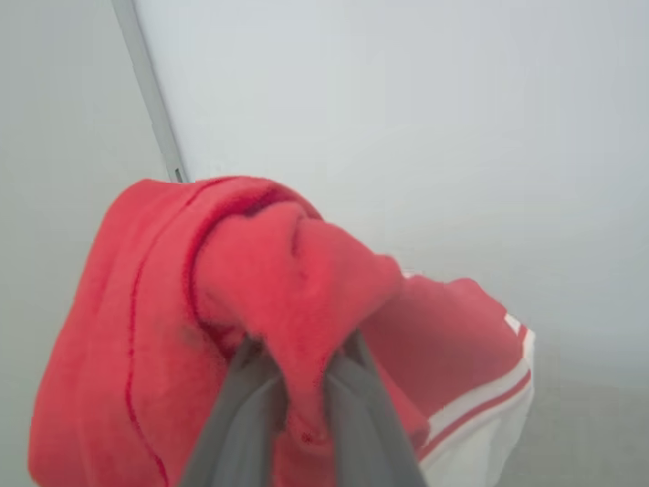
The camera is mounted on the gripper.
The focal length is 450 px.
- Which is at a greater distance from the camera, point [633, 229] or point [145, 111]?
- Out of point [633, 229] and point [145, 111], the one further from the camera is point [145, 111].
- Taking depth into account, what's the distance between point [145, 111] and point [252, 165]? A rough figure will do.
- The distance separating point [145, 111] and point [252, 165] is roughly 15 cm.
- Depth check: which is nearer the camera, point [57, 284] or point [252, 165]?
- From the camera's viewpoint, the closer of point [57, 284] and point [252, 165] is point [57, 284].
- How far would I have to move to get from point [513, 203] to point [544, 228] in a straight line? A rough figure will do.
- Taking depth into account, point [513, 203] and point [544, 228] are 4 cm apart.
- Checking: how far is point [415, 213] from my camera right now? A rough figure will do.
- The camera sees point [415, 213] at a depth of 55 cm.
